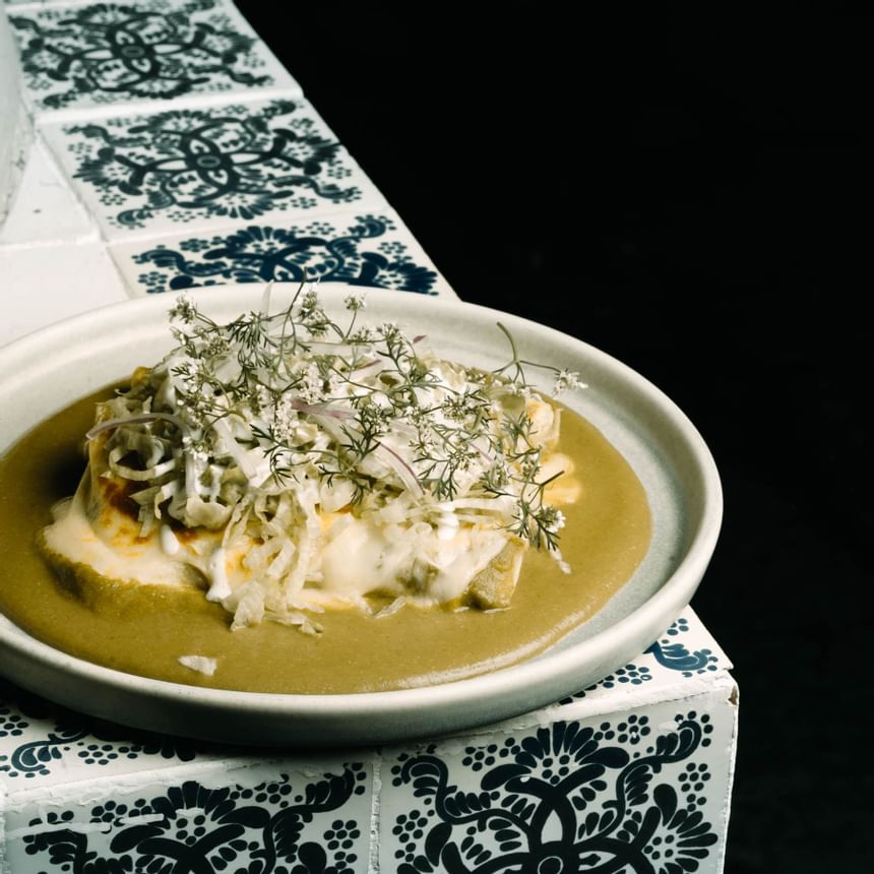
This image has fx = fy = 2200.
camera to the blue and white tile at (287, 256) distance pls
[mm] Answer in a sentence. -> The distance from the camera to the blue and white tile at (287, 256) is 766 mm.
What's the range from the camera to the tiled block at (208, 169), in mm? Answer in a sentence. -> The tiled block at (208, 169) appears at a camera distance of 831 mm.
Give the depth of pixel (94, 664) relative to the camera. [mm] Answer in a sentence. -> From the lens, pixel (94, 664) is about 532 mm away.
For pixel (288, 202) and pixel (561, 731), which is farther from the camera? Answer in a sentence. -> Looking at pixel (288, 202) and pixel (561, 731), the one further back is pixel (288, 202).
What distance is there between pixel (278, 191) and the tiled block at (208, 169), in mm? Answer in a sentence. -> In the real scene, pixel (278, 191) and the tiled block at (208, 169) are separated by 33 mm, point to point.
At what distance from the camera does pixel (278, 191) appear, in mm? Answer in a sentence. -> From the look of it, pixel (278, 191) is 817 mm from the camera.
How far apart, point to point, are pixel (561, 731) and the blue and white tile at (287, 256), in mm? Answer in a sentence. -> Measured point to point, pixel (561, 731) and the blue and white tile at (287, 256) are 259 mm apart.
